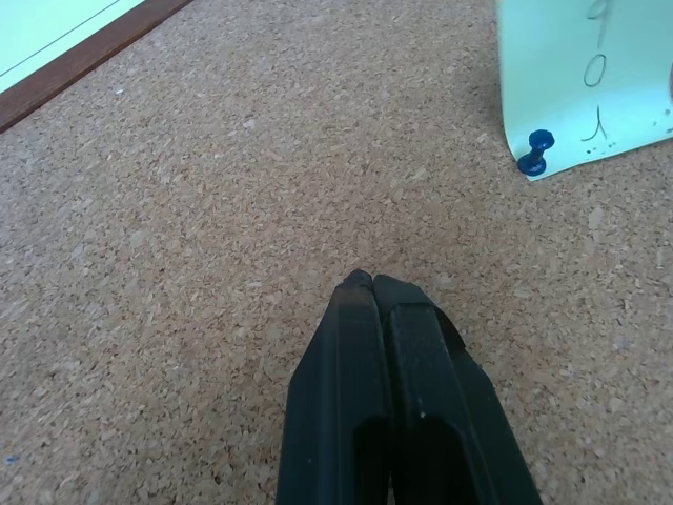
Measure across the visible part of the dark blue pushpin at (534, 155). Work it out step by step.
True size: about 1.3 cm
Endpoints: (528, 174), (543, 129)
Apparent size = sqrt((543 - 528)^2 + (174 - 129)^2) = 47 px
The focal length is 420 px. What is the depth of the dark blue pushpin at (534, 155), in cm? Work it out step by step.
Depth = focal length * true size / apparent size = 420 * 1.3 / 47 = 11.6 cm
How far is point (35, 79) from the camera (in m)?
0.17
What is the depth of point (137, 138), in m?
0.15
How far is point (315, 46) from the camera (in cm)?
16.5
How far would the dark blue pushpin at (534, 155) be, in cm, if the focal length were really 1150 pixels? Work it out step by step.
Depth = focal length * true size / apparent size = 1150 * 1.3 / 47 = 31.8 cm
